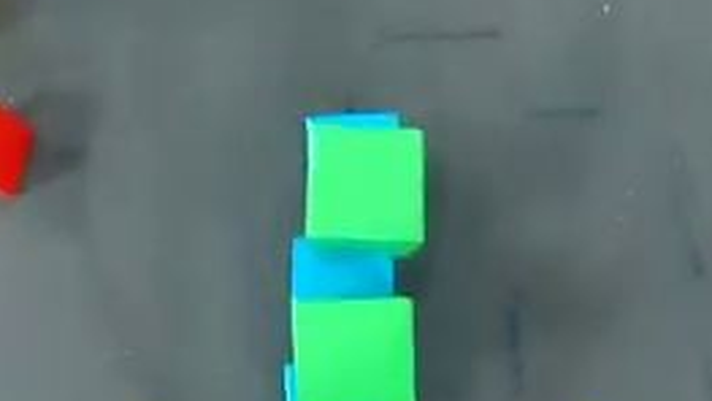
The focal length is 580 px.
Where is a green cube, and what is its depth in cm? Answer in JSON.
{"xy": [353, 342], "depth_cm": 13.8}
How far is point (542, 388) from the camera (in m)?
0.195
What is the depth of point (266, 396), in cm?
18.9
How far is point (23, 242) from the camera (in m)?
0.193
